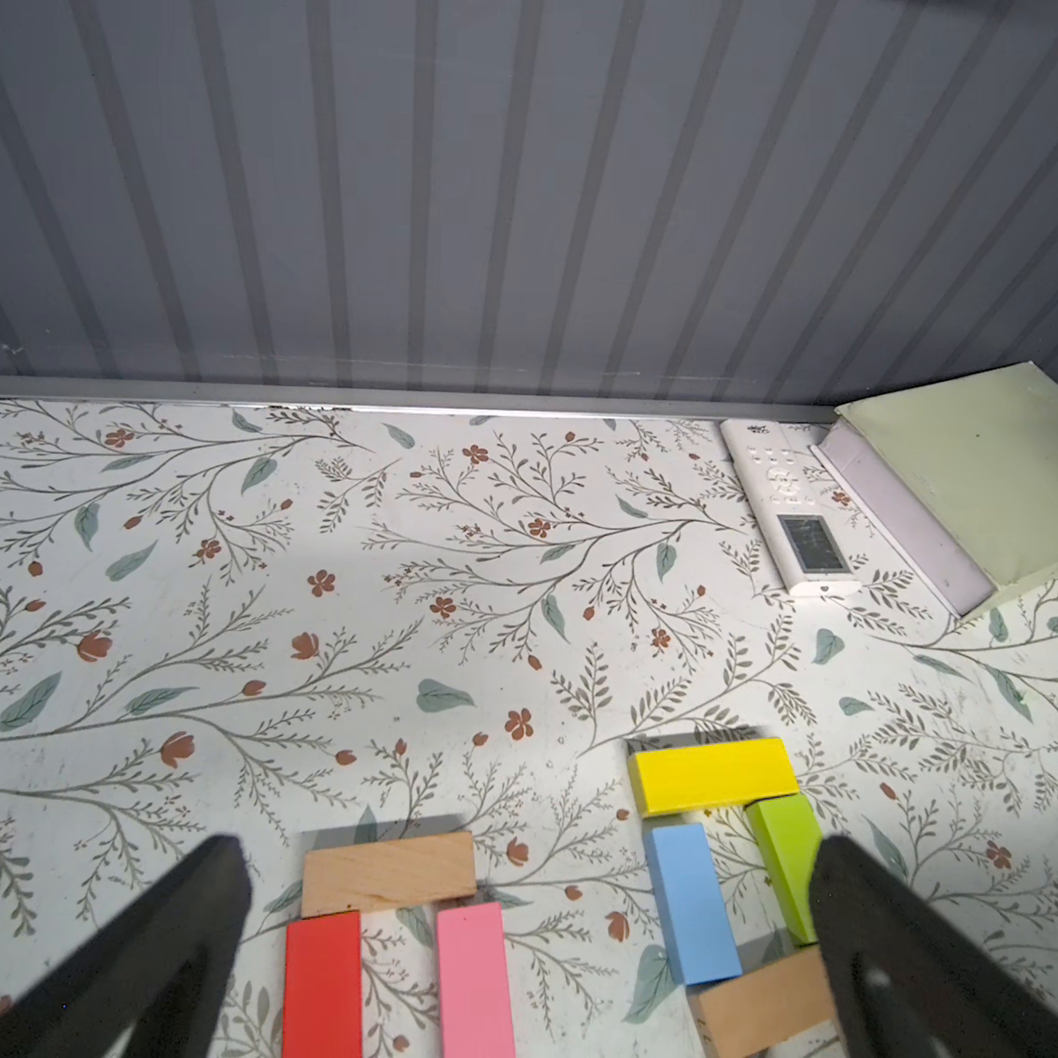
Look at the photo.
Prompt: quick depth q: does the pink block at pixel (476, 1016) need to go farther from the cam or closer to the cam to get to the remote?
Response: Farther.

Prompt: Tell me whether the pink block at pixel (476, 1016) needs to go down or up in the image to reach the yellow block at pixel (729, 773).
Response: Up.

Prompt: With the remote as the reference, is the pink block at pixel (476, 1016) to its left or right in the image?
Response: Left.

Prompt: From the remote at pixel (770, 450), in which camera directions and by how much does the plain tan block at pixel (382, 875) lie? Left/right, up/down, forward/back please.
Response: 262 mm left / 203 mm down / 217 mm back.

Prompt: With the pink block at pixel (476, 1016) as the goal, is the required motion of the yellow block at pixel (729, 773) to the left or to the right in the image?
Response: Left.

